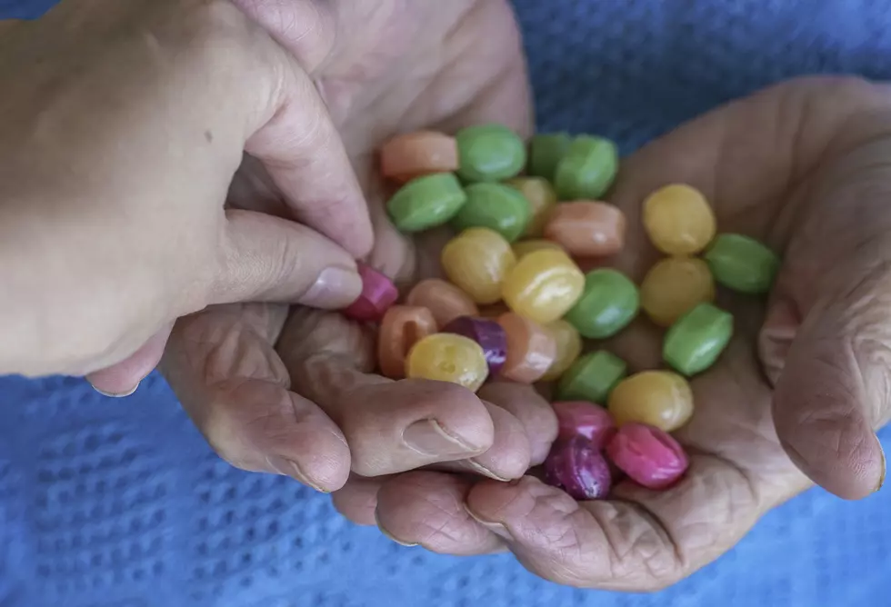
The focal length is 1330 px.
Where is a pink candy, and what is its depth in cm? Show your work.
Pixel: (647, 455)
Opposite edges: (610, 438), (683, 472)
Span in pixels = sqrt((683 - 610)^2 + (472 - 438)^2) = 81 px
Actual span ≈ 1.8 cm
Depth = focal length * actual span / span in pixels = 1330 * 1.8 / 81 = 29.6 cm
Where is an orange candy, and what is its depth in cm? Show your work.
Pixel: (587, 228)
Opposite edges: (547, 223), (624, 233)
Span in pixels = sqrt((624 - 547)^2 + (233 - 223)^2) = 78 px
Actual span ≈ 1.9 cm
Depth = focal length * actual span / span in pixels = 1330 * 1.9 / 78 = 32.4 cm
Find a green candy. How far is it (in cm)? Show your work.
Pixel: (426, 202)
Opposite edges: (390, 217), (461, 187)
Span in pixels = sqrt((461 - 390)^2 + (217 - 187)^2) = 77 px
Actual span ≈ 1.8 cm
Depth = focal length * actual span / span in pixels = 1330 * 1.8 / 77 = 31.1 cm
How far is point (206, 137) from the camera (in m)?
0.244
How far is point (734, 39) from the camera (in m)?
0.398
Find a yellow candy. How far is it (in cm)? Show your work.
Pixel: (543, 285)
Opposite edges: (505, 302), (581, 271)
Span in pixels = sqrt((581 - 505)^2 + (302 - 271)^2) = 82 px
Actual span ≈ 1.9 cm
Depth = focal length * actual span / span in pixels = 1330 * 1.9 / 82 = 30.8 cm
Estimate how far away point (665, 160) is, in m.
0.349
